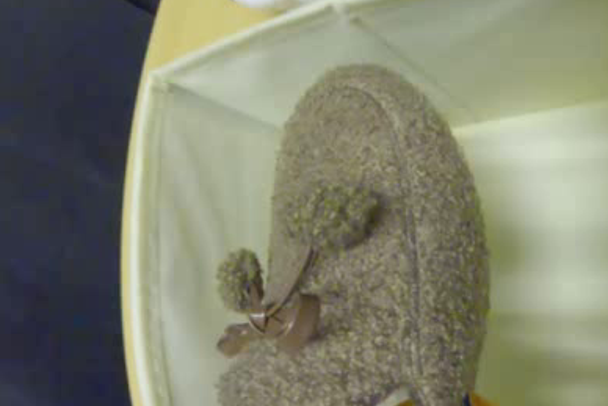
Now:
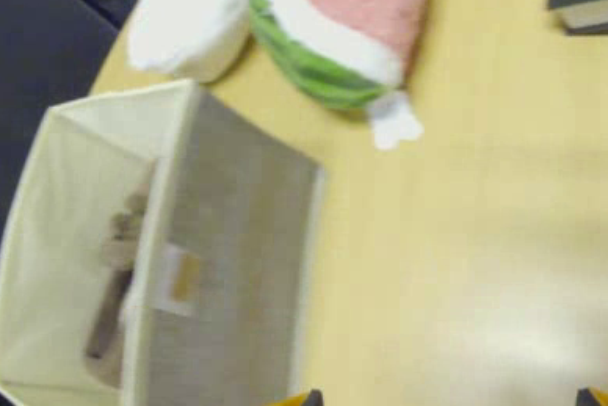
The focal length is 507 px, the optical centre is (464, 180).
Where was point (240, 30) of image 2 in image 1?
out of view
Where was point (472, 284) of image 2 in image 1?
out of view
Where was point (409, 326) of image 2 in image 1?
out of view
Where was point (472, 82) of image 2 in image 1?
out of view
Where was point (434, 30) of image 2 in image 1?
out of view
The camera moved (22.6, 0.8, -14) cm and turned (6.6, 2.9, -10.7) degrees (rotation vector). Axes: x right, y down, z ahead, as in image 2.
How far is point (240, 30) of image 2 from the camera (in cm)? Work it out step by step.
Match in image 1: out of view, so can't triangulate
Depth by eye ≈ 48.1 cm
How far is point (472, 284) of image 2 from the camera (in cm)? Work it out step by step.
Match in image 1: out of view, so can't triangulate
Depth by eye ≈ 35.4 cm
